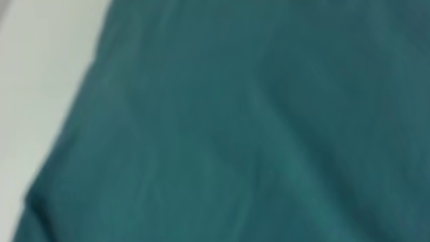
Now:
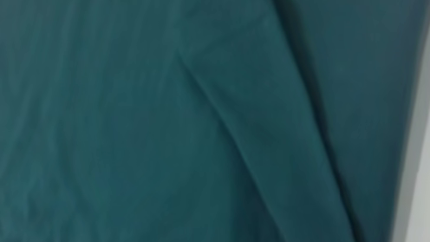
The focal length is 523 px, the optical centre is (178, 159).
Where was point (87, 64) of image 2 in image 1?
out of view
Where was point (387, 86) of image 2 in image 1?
out of view
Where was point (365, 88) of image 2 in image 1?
out of view
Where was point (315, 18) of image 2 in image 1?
out of view
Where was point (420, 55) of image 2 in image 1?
out of view
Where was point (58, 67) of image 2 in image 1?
out of view
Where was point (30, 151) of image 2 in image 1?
out of view
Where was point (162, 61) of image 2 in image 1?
out of view
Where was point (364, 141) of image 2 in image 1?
out of view
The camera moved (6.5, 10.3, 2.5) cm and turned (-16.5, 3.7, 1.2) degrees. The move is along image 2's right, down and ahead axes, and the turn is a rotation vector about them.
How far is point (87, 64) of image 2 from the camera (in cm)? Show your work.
Match in image 1: out of view, so can't triangulate
Depth ~ 33.9 cm
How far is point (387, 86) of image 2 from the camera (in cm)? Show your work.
Match in image 1: out of view, so can't triangulate
Depth ~ 22.8 cm
